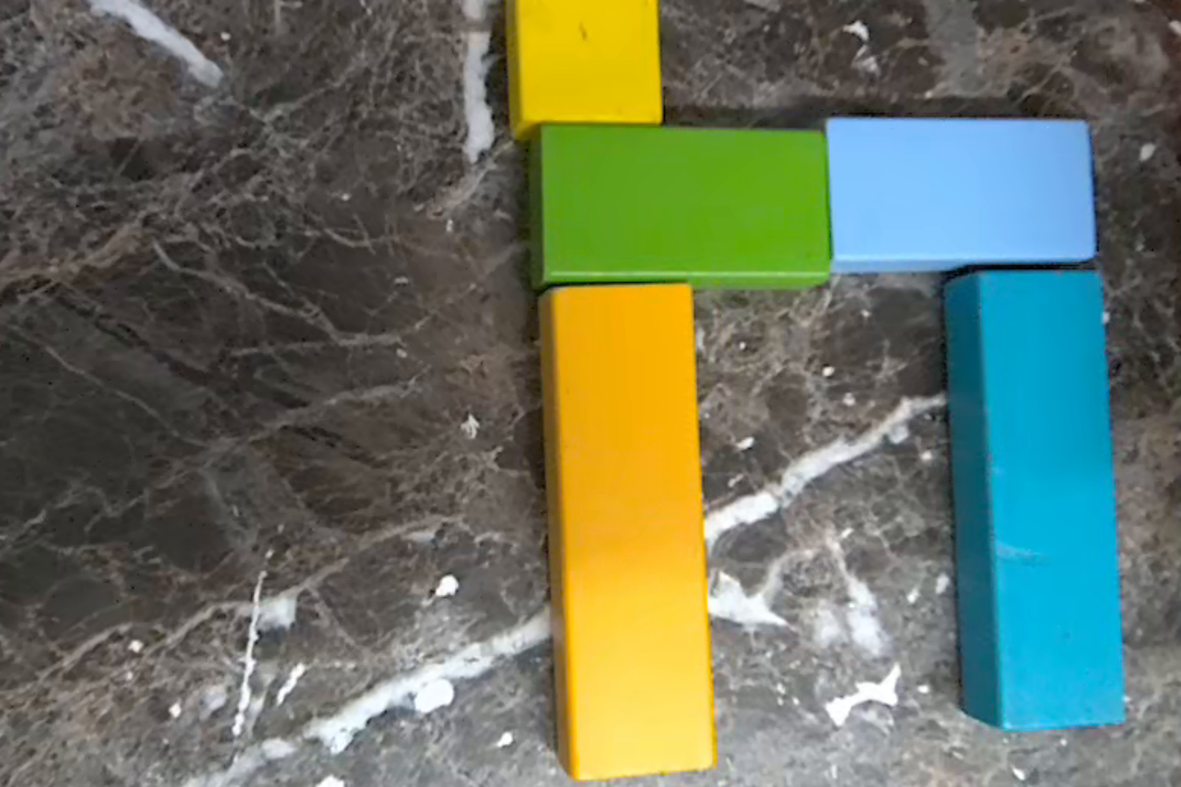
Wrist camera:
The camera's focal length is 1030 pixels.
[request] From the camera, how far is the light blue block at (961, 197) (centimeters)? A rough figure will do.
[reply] 22
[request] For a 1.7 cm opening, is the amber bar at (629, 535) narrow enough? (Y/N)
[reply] N
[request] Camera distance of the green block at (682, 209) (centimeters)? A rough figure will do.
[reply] 21
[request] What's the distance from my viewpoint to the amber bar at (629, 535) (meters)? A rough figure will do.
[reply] 0.20
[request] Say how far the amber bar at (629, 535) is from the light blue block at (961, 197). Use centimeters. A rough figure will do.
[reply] 10
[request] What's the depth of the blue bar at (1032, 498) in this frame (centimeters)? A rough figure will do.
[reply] 22
